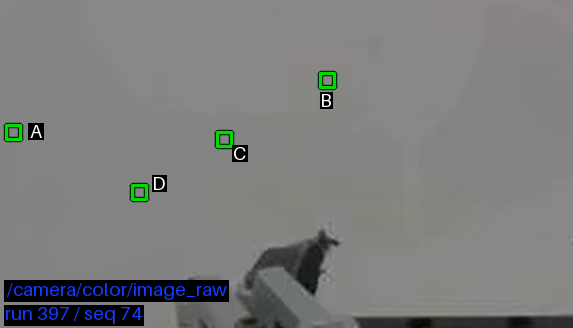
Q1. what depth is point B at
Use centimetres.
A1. roughly 67.4 cm

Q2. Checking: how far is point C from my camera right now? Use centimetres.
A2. roughly 68.5 cm

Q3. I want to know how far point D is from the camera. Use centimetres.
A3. roughly 69.6 cm

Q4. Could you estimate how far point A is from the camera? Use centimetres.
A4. roughly 70.2 cm

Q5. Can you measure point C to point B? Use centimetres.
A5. roughly 11.3 cm

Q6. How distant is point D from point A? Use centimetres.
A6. roughly 12.8 cm

